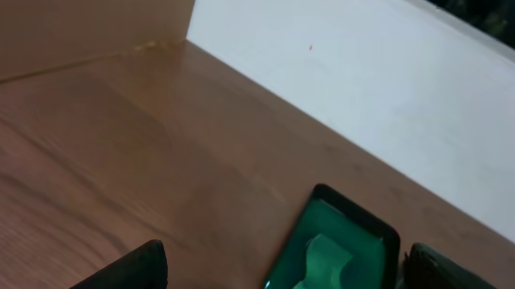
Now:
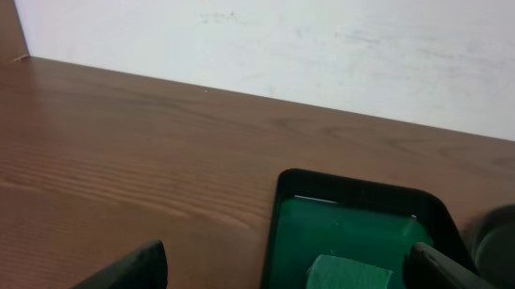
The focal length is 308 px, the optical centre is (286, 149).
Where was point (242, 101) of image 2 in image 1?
[309, 123]
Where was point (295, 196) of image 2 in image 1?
[321, 199]
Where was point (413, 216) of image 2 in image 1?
[381, 239]
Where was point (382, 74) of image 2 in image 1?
[410, 143]
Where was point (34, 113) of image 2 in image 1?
[189, 89]
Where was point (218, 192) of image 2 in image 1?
[279, 180]
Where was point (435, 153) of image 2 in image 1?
[421, 210]
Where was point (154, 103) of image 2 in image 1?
[254, 105]
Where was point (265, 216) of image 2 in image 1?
[300, 203]
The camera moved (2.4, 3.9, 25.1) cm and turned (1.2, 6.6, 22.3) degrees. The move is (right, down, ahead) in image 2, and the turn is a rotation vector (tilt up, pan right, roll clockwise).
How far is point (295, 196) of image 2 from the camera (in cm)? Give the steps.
Same point in image 1: (321, 199)
Lens distortion: small
Without the rotation = (321, 199) rotated by (-1.2, -6.6, -22.3) degrees = (304, 195)
Shift in x = 304 - 295 = 9 px, too small to triangulate
Depth by eye: about 36.1 cm
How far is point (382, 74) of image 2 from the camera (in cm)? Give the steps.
Same point in image 1: (410, 143)
Lens distortion: small
Without the rotation = (410, 143) rotated by (-1.2, -6.6, -22.3) degrees = (361, 111)
Shift in y = 111 - 74 = 37 px
Pixels from centre = 111 - 149 = -38 px
Depth = (focal length * move down - pixels from centre * move ahead) / shift = (308 * 3.9 - (-38) * 25.1) / 37 = (1201.2 - (-953.8)) / 37 = 2155 / 37 = 58.2 cm
